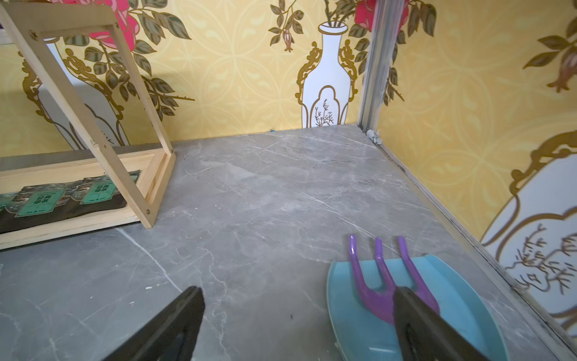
Relative to where the gripper currently aims, the purple rake at (376,301) lies 8 cm to the right and 10 cm down.
With respect to the fingers, the blue scoop at (437,281) is located on the right.
In the gripper's forward direction, the gap from the tips to the purple rake at (376,301) measures 6 cm.
